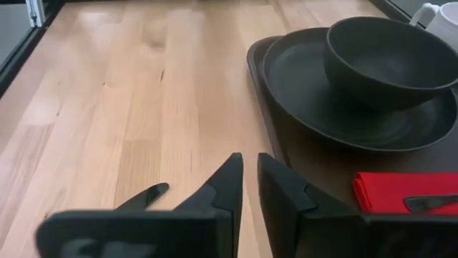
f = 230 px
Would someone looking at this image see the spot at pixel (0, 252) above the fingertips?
Nope.
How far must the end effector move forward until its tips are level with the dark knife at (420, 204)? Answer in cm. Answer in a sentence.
The fingertips would draw level with the dark knife at (420, 204) after a forward move of 9.2 cm.
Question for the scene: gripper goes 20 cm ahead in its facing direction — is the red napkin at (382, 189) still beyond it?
nope
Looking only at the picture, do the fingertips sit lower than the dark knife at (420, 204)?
Nope.
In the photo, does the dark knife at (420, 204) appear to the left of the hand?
nope
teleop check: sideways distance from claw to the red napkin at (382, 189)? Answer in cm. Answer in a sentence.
Centering the tool tip on the red napkin at (382, 189) calls for a sideways translation of 14.4 cm right.
